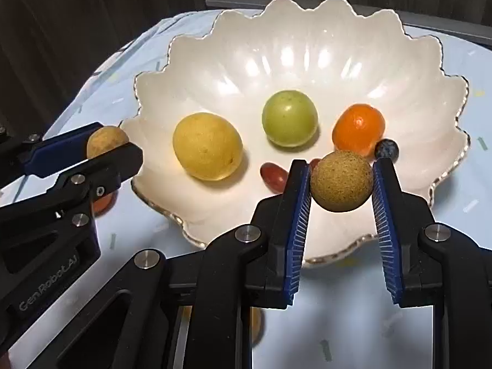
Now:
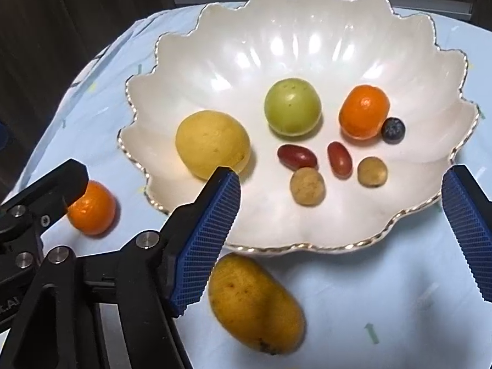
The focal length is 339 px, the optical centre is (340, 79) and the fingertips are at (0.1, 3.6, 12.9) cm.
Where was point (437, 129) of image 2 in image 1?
[429, 156]
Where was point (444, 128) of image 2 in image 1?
[436, 156]
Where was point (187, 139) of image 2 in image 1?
[182, 137]
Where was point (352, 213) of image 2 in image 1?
[328, 230]
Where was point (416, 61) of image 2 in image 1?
[420, 84]
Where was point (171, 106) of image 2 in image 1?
[176, 104]
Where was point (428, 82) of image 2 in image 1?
[428, 106]
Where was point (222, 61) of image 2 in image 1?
[232, 66]
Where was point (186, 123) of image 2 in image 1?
[184, 122]
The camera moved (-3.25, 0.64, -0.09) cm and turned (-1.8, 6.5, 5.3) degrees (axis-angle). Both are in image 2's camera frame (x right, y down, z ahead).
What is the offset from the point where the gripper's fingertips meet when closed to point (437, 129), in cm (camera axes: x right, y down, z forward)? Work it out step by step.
In image 1: (429, 156)
Lens distortion: small
With the camera's turn undone = (429, 156) rotated by (1.8, -6.5, -5.3) degrees = (395, 137)
Parallax in x = 395 - 437 = -42 px
Pixels from centre = 395 - 340 = 55 px
Depth = (focal length * move right - pixels from centre * move ahead) / parallax = (339 * (-3.25) - 55 * (-0.09)) / (-42) = (-1101.75 - (-4.95)) / (-42) = -1096.8 / (-42) = 26.1 cm
Right of the camera ≈ 7.8 cm
Down from the camera ≈ 4.0 cm
From the fingertips = (right, down, depth) - fingertips = (7.8, 4.0, 26.1) - (0.1, 3.6, 12.9) = (7.7, 0.4, 13.2) cm
If I closed now, would that point be between the fingertips? no
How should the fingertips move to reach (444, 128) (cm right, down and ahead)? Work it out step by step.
In image 1: (436, 156)
Lens distortion: small
With the camera's turn undone = (436, 156) rotated by (1.8, -6.5, -5.3) degrees = (401, 136)
Parallax in x = 401 - 444 = -43 px
Pixels from centre = 401 - 340 = 61 px
Depth = (focal length * move right - pixels from centre * move ahead) / parallax = (339 * (-3.25) - 61 * (-0.09)) / (-43) = (-1101.75 - (-5.49)) / (-43) = -1096.26 / (-43) = 25.5 cm
Right of the camera ≈ 8.2 cm
Down from the camera ≈ 3.8 cm
From the fingertips = (right, down, depth) - fingertips = (8.2, 3.8, 25.5) - (0.1, 3.6, 12.9) = (8.1, 0.2, 12.6) cm
If I closed now, would that point be between the fingertips? no
